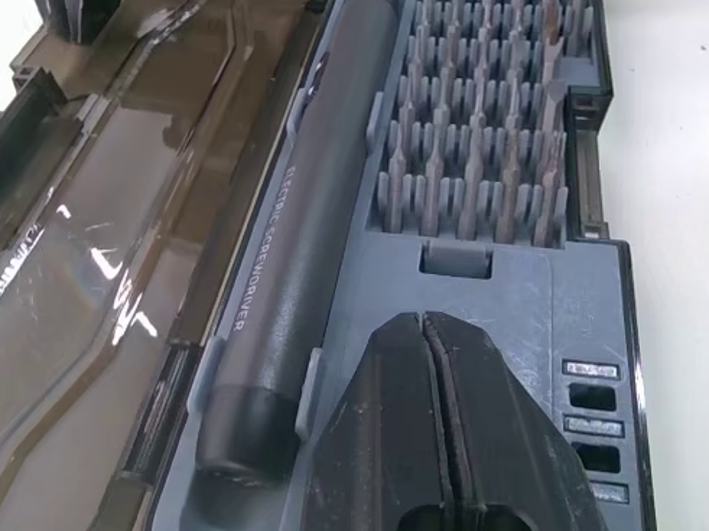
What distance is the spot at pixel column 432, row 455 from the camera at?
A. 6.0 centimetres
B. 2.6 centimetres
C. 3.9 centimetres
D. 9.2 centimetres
A
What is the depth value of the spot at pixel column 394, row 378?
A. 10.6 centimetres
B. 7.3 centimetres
B
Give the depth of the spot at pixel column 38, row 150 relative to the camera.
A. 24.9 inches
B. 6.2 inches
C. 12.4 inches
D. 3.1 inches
B
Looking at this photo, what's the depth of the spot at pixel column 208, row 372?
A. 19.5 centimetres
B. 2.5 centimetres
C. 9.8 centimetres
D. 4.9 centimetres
C
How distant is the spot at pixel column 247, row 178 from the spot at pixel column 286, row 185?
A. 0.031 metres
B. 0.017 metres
A
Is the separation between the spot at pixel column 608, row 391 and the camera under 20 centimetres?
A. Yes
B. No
A
